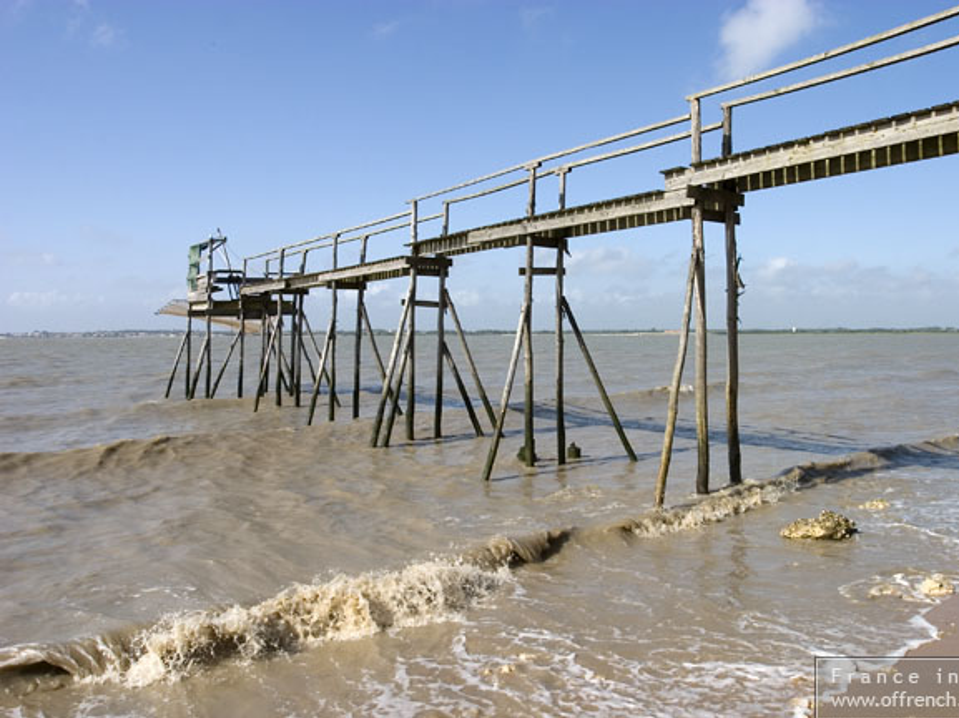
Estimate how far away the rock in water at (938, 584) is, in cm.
621.9
